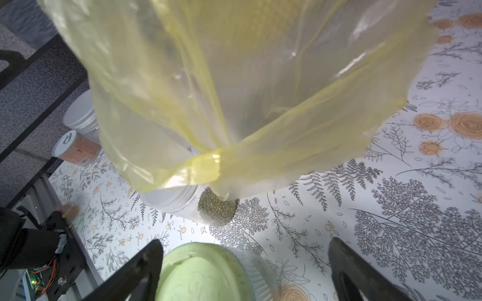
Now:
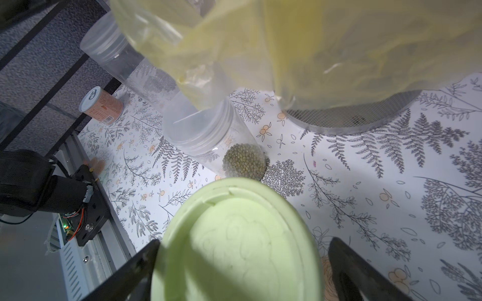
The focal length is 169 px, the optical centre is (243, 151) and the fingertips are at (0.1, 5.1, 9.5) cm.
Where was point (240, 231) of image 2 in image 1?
[199, 285]
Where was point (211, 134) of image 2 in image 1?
[182, 195]
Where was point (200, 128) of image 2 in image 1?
[171, 194]
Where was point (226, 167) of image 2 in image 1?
[200, 210]
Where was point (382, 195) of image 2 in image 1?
[327, 226]
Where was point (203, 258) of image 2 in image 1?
out of view
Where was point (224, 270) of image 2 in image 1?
out of view
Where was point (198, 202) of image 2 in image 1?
[166, 265]
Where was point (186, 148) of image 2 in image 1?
[160, 208]
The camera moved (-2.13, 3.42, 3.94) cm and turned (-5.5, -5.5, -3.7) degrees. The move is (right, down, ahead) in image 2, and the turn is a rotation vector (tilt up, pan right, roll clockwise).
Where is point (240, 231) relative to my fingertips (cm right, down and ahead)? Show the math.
Match in image 1: (199, 285)
Lens distortion: small
With the camera's turn undone = (199, 285) rotated by (5.5, 5.5, 3.7) degrees = (211, 256)
Parallax in x = 211 - 240 = -29 px
Pixels from centre = 211 - 243 = -32 px
Depth = (focal length * move right - pixels from centre * move ahead) / parallax = (169 * (-2.13) - (-32) * 3.94) / (-29) = (-359.97 - (-126.08)) / (-29) = -233.89 / (-29) = 8.1 cm
Right of the camera ~ -0.1 cm
Down from the camera ~ 3.6 cm
Offset = (right, down, depth) - fingertips = (-0.1, 3.6, 8.1) - (0.1, 5.1, 9.5) = (-0.2, -1.5, -1.4) cm
Is that point where the fingertips would close? no
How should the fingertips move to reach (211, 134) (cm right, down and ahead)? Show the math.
Match in image 1: (182, 195)
Lens distortion: small, but non-square pixels can throw off triangulation
Estimated depth ~ 13.4 cm
Right of the camera = (x - centre x) * depth / focal length = (211 - 243) * 13.4 / 169 = -2.5 cm
Down from the camera = (y - centre y) * depth / focal length = (134 - 151) * 13.4 / 169 = -1.3 cm
Offset = (right, down, depth) - fingertips = (-2.5, -1.3, 13.4) - (0.1, 5.1, 9.5) = (-2.6, -6.4, 3.9) cm
Is that point where the fingertips would close? no
